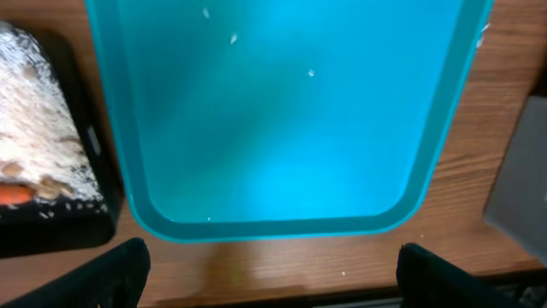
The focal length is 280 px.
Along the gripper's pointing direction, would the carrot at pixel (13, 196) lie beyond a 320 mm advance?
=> No
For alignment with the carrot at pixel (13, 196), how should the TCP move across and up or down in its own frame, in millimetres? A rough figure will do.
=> Left by 228 mm, down by 66 mm
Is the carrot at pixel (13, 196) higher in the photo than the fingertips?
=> Yes
